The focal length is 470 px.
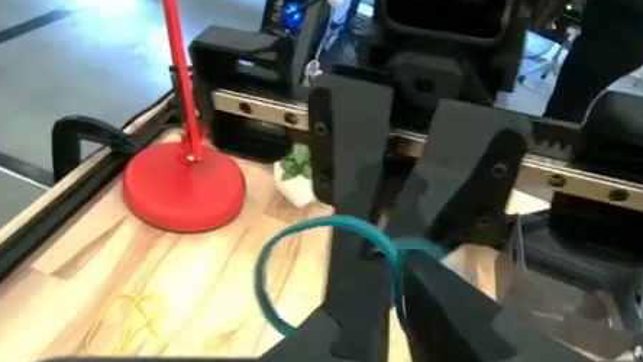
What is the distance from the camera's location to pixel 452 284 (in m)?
0.08

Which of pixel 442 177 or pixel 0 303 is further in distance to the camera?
pixel 0 303

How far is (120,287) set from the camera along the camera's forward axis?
492mm

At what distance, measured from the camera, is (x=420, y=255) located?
0.10 meters

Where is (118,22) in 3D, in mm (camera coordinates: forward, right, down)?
(2750, -1145, -897)

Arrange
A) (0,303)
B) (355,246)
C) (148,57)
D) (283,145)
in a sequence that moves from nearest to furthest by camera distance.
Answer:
1. (355,246)
2. (283,145)
3. (0,303)
4. (148,57)

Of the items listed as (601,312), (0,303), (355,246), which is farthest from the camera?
(601,312)

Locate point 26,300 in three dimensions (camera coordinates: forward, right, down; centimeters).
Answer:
(45.6, -27.5, 11.2)

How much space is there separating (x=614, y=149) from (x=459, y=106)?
55mm

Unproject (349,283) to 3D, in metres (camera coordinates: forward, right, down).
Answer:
(0.085, 0.005, 0.019)

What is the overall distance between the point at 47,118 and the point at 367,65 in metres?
2.14

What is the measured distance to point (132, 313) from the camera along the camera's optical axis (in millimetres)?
474

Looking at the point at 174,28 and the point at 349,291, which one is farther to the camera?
the point at 174,28

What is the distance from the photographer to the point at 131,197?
0.57m

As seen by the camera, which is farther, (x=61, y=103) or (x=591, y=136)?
(x=61, y=103)

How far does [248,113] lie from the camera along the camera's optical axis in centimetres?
19.3

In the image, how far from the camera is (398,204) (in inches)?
5.41

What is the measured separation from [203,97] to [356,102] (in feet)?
0.24

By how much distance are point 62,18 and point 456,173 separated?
9.810 ft

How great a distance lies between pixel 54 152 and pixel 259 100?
54.3cm

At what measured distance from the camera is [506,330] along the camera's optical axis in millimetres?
65

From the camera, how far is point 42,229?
0.51 m

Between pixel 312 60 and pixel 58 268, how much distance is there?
5.631 ft
